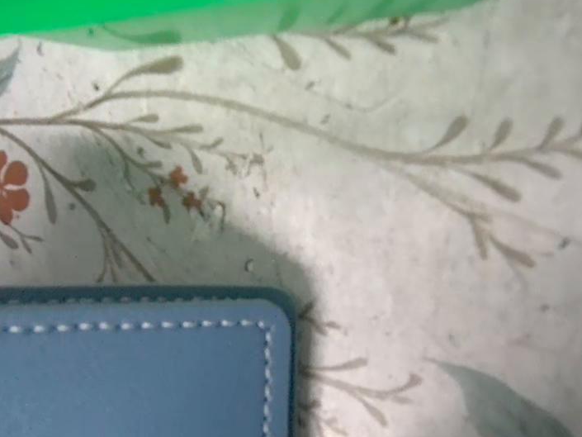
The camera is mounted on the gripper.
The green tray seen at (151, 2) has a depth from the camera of 62 mm.
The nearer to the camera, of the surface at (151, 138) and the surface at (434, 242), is the surface at (434, 242).
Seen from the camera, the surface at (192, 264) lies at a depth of 108 mm.
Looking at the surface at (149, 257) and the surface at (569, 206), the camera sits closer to the surface at (569, 206).
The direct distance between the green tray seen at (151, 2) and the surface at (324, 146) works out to 41 mm.
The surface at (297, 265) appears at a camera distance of 98 mm.
